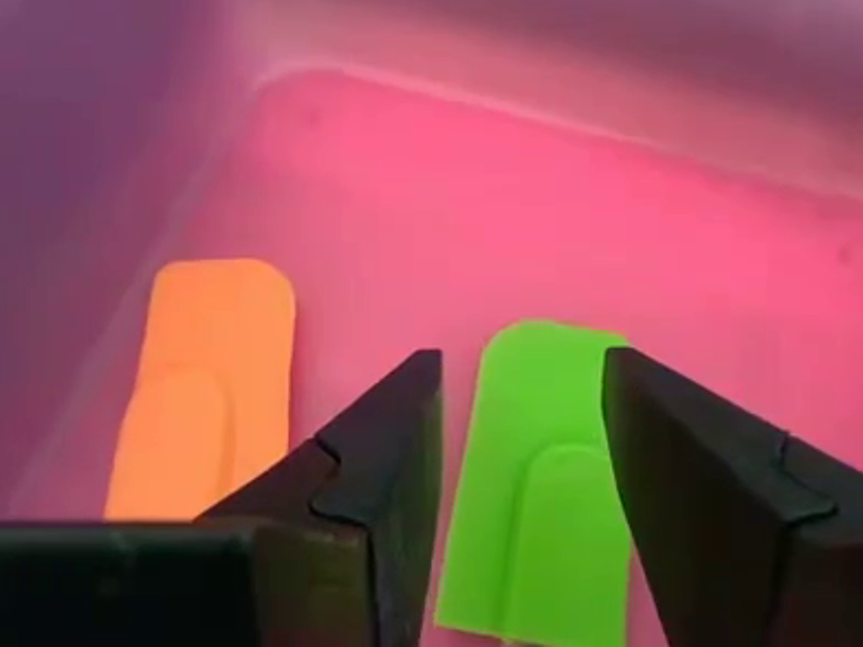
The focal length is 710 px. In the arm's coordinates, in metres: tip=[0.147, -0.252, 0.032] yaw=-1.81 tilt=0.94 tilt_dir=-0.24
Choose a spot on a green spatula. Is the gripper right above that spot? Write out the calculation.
Green spatula: at (533, 573)
Going straight down, the gripper lands at: (506, 442)
Gap right in the picture: about 0.004 m
Gap up in the picture: about -0.023 m
Picture right, in the arm's axes = (cos(yaw), sin(yaw)) = (cos(-1.81), sin(-1.81)) = (-0.237, -0.972)
Picture up, in the arm's axes = (-sin(yaw), cos(yaw)) = (0.972, -0.237)
Move = gap right * picture right + gap up * picture up = 0.004 * (-0.237, -0.972) + (-0.023) * (0.972, -0.237) = (-0.023, 0.002) m
Target = tip + move = (0.147, -0.252) + (-0.023, 0.002) = (0.124, -0.250) m
Distance to move = sqrt((-0.023)^2 + 0.002^2) = 0.023 m
Lined up (within 0.02 m)? 0.023 >= 0.02, so no
